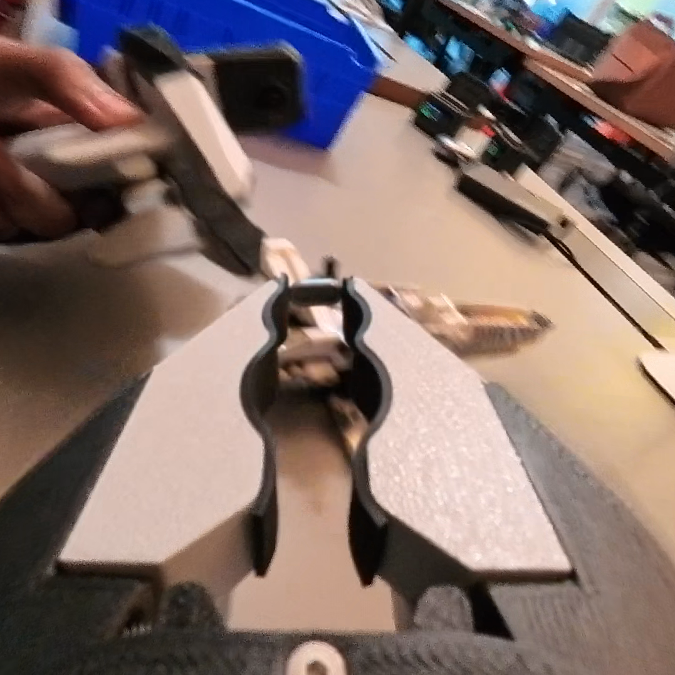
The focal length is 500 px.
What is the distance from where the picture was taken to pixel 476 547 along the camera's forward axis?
0.067m

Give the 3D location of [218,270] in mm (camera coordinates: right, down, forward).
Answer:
(-77, -44, 320)

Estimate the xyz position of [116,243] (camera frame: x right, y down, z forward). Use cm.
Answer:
(-8.8, -3.8, 19.6)

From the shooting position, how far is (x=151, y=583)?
62 mm

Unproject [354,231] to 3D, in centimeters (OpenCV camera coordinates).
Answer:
(1.4, -9.3, 43.8)

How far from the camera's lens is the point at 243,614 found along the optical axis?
7.26 inches

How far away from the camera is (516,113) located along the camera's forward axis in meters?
2.781

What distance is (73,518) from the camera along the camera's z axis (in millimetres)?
68

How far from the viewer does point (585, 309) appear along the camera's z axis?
0.528 meters

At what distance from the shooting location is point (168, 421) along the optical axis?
84 millimetres

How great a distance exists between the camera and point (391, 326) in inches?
4.34

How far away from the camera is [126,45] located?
0.194 meters
